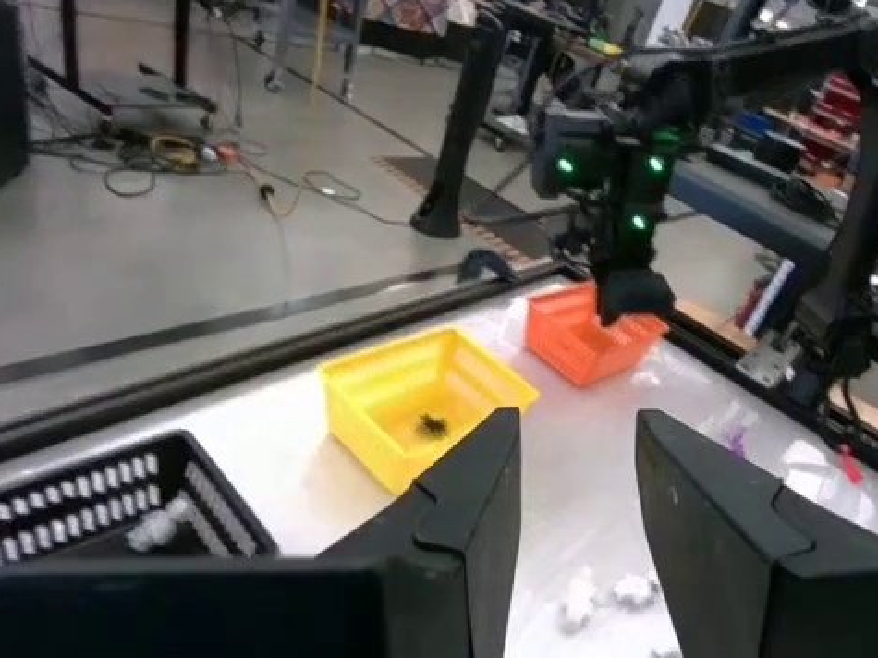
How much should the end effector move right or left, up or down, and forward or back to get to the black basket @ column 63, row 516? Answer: left: 0.266 m, then down: 0.152 m, then forward: 0.175 m
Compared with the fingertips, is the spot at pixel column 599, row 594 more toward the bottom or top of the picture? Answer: bottom
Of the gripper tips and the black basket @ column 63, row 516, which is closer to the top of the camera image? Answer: the gripper tips
